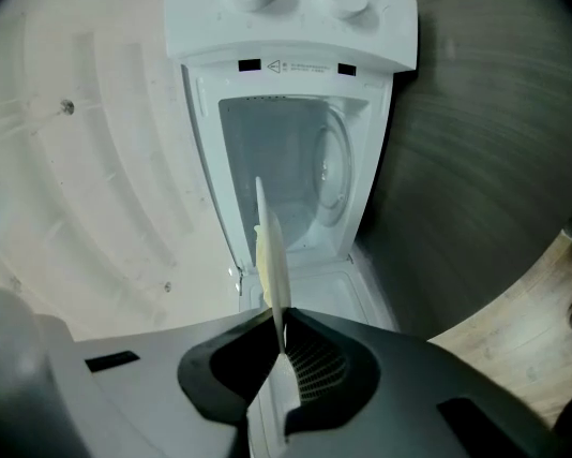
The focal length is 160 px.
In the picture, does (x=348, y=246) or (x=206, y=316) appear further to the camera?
(x=206, y=316)

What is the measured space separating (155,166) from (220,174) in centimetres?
472.2

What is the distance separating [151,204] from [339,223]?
4.474 metres

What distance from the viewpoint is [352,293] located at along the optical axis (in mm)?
283

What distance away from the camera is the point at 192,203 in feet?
16.466

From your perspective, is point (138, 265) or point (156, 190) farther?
point (156, 190)

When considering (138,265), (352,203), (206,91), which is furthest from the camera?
(138,265)

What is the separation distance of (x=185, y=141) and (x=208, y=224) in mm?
2944

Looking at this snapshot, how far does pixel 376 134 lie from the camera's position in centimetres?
18.5

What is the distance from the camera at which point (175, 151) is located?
13.181ft

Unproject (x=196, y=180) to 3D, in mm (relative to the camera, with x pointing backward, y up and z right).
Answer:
(-5303, 1752, -3231)

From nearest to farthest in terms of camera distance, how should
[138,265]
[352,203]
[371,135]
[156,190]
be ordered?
[371,135] → [352,203] → [138,265] → [156,190]

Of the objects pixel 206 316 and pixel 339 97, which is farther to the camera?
pixel 206 316

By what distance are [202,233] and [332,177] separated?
5303mm

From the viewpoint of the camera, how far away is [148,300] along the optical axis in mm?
2714

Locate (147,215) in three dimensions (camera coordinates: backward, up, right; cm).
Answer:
(-308.0, 33.3, -322.1)

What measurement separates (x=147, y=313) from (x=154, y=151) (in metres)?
3.829

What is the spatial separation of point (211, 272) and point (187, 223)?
1.937 m

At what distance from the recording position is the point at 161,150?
342.9cm

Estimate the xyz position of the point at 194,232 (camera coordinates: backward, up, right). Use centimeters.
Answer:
(-479.4, -9.8, -294.1)

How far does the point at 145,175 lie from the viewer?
2975mm

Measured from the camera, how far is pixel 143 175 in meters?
2.907

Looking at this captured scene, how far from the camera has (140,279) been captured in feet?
8.699
